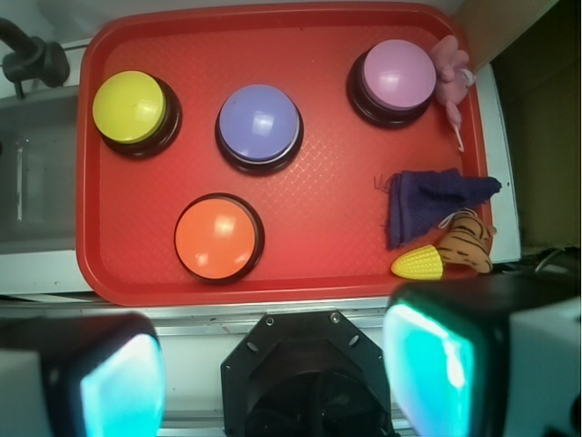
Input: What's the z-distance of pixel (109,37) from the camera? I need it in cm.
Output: That's 29.9 cm.
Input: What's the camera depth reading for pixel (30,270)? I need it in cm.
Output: The depth is 28.9 cm.
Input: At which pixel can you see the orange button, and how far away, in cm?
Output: (215,237), 26.0 cm
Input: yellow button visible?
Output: Yes
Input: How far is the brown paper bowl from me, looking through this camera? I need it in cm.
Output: I don't see the brown paper bowl anywhere in the frame.
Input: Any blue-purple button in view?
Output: Yes
